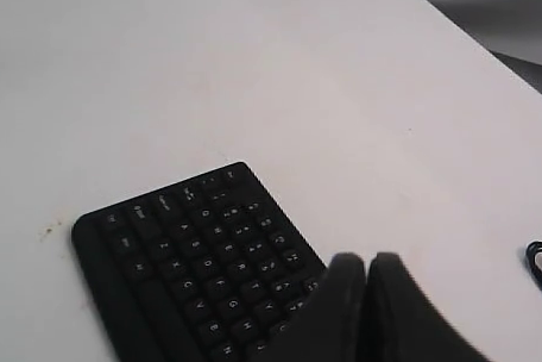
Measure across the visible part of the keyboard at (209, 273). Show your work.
Real size: about 14.8 cm
Endpoints: (104, 324), (298, 232)
Size in the image = sqrt((298 - 104)^2 + (324 - 232)^2) = 215 px
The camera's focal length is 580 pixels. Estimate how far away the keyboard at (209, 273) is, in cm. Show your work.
Distance = focal length * real size / size in the image = 580 * 14.8 / 215 = 39.9 cm
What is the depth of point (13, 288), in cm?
39.6
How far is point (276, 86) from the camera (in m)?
0.622
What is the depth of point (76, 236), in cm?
42.5
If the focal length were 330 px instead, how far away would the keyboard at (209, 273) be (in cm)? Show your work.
Distance = focal length * real size / size in the image = 330 * 14.8 / 215 = 22.7 cm
